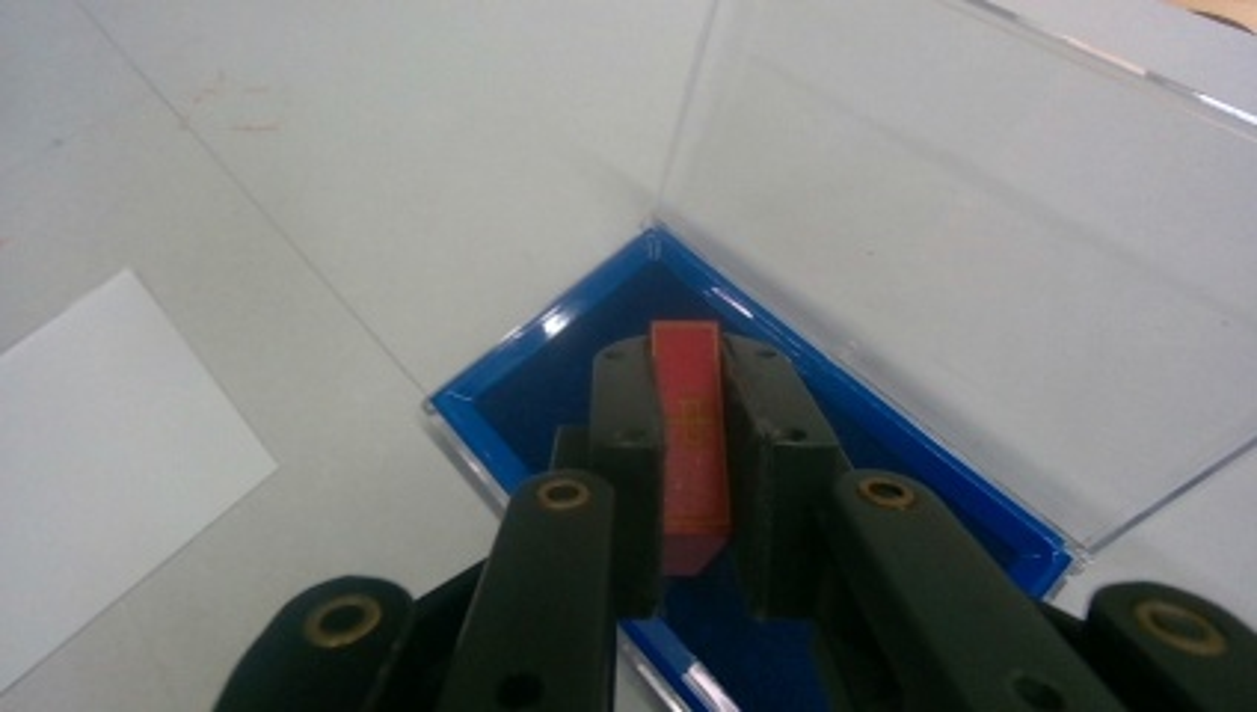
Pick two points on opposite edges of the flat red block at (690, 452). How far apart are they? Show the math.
True size ≈ 4.2 cm
Opposite edges: (685, 320), (696, 572)
Size in pixels = √((696 − 685)² + (572 − 320)²) = 252 px
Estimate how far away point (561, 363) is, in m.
0.173
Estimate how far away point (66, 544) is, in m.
0.176
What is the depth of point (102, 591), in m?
0.169
